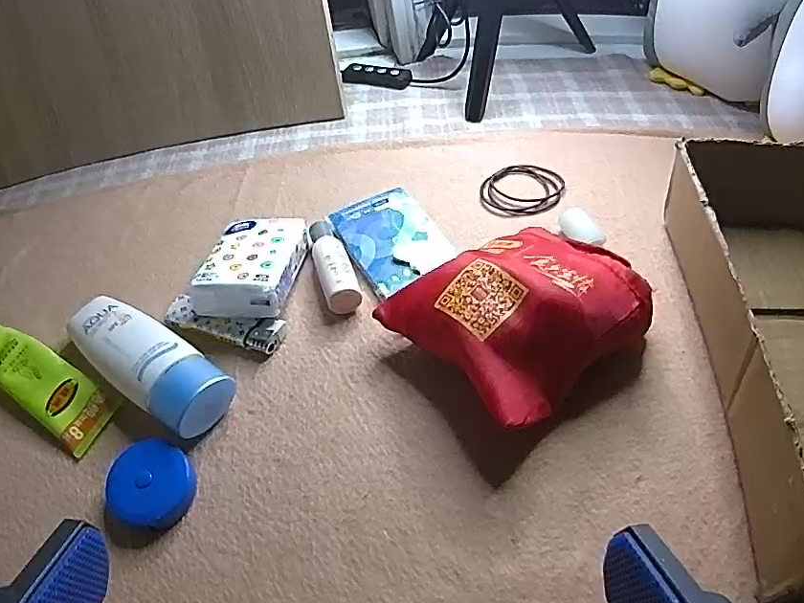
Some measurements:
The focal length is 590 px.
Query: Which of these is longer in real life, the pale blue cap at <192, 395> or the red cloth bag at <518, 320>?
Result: the red cloth bag
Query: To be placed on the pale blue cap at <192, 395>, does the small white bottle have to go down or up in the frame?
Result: down
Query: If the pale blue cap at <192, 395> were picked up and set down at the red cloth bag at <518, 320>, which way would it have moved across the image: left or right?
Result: right
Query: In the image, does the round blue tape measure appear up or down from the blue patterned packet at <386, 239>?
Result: down
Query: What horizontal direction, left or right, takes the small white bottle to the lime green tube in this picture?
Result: left
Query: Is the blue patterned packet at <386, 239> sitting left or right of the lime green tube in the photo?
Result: right
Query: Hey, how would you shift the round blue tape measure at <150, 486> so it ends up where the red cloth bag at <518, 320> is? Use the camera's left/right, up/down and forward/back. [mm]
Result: 180 millimeters right, 83 millimeters up, 14 millimeters back
